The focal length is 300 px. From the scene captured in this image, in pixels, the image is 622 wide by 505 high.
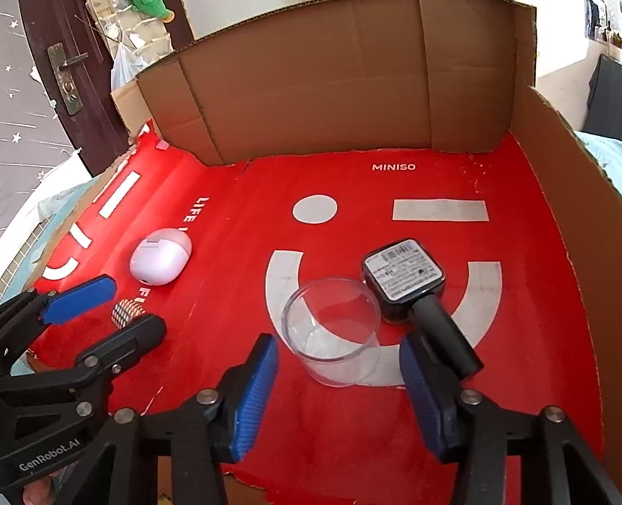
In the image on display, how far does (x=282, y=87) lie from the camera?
221 mm

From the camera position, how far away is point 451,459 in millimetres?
59

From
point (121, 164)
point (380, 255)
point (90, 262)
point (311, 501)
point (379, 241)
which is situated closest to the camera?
point (311, 501)

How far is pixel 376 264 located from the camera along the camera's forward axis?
140mm

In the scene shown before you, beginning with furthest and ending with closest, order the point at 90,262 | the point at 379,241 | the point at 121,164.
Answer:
the point at 121,164
the point at 90,262
the point at 379,241

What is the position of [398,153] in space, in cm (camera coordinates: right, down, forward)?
(7.3, -8.4, 23.3)

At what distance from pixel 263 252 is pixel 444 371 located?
0.14m

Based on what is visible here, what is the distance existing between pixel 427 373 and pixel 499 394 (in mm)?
51

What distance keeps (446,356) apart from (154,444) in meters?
0.11

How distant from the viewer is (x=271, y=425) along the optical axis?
0.12 meters

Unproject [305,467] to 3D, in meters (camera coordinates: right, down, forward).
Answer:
(-0.005, 0.090, 0.101)

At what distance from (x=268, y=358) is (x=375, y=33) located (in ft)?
0.70

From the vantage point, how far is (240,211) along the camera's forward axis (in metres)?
0.23

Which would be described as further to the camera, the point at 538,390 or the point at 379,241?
the point at 379,241

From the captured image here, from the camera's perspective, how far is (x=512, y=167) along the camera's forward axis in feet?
0.56

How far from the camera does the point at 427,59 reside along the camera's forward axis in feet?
0.56

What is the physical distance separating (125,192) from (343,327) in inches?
9.80

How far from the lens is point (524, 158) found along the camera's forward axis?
0.528 feet

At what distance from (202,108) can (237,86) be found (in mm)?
48

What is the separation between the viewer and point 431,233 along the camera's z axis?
173 mm

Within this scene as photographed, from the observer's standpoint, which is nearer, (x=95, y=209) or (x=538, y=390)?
(x=538, y=390)

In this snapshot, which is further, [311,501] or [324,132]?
[324,132]

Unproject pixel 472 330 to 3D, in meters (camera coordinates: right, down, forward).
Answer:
(0.077, 0.037, 0.124)
